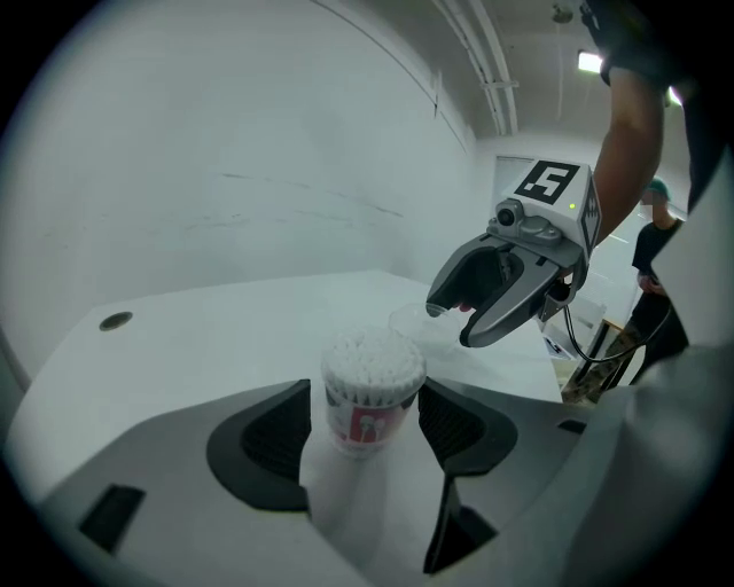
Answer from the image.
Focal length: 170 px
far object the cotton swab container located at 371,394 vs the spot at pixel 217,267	The spot at pixel 217,267.
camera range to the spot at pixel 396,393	6.2 centimeters.
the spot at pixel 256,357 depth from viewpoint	17.6 centimeters.
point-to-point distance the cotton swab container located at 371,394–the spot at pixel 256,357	17.7 centimeters.
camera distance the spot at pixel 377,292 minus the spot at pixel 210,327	25.4 centimeters.
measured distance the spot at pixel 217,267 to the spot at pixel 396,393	65.9 centimeters.
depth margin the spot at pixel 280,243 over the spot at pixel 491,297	48.2 centimeters.
